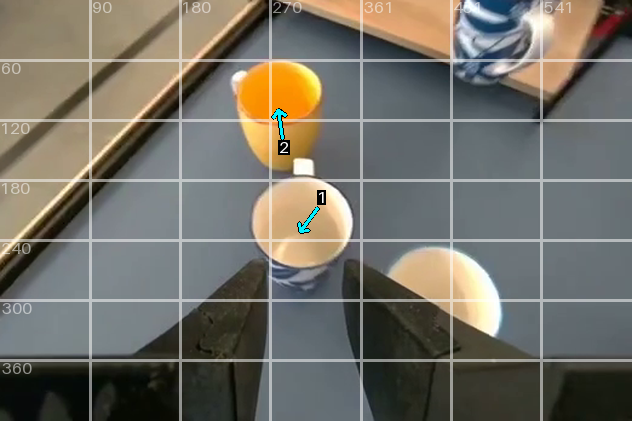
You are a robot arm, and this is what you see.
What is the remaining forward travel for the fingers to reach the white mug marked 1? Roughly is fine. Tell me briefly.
268 millimeters forward.

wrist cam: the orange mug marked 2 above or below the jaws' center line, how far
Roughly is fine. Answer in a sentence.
Go 8 millimeters up.

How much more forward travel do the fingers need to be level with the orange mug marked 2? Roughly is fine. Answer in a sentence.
It's 337 millimeters.

